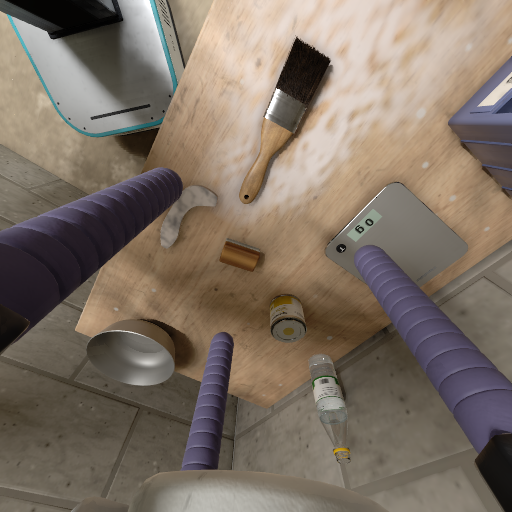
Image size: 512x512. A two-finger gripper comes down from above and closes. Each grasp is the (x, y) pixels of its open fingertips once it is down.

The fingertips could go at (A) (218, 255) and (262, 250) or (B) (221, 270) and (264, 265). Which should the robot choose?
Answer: A

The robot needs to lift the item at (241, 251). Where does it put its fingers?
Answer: [[218, 256], [262, 248]]

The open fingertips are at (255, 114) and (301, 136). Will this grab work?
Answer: Yes

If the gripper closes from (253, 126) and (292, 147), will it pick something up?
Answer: Yes

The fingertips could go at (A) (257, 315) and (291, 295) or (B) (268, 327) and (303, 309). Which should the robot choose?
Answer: B

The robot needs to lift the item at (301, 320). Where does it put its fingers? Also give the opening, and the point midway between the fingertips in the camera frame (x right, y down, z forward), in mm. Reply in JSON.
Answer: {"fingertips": [[266, 321], [308, 317]], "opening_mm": 90, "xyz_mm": [66, 135, 478]}

